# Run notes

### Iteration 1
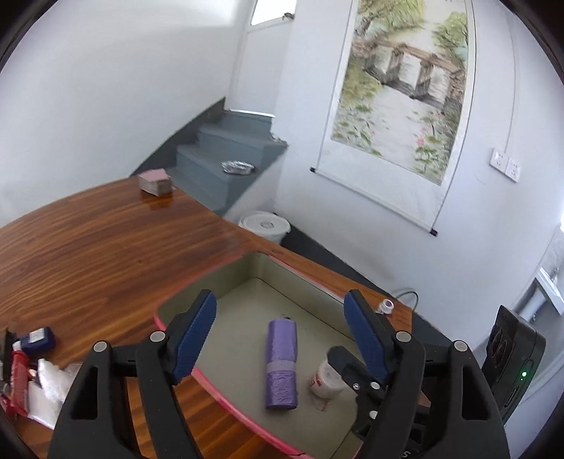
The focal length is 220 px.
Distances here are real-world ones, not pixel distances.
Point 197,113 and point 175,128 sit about 9.7 inches from each other.
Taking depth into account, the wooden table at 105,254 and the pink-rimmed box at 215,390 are 12.9 inches apart.

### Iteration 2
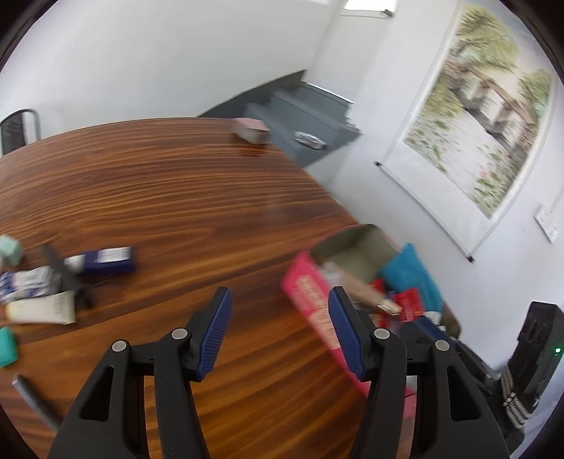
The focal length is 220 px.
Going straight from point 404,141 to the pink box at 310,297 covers 47.8 inches.
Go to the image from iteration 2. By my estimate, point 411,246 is 9.6 inches from the camera.
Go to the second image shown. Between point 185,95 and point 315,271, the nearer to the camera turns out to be point 315,271.
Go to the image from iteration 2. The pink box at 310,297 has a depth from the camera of 8.8 inches.
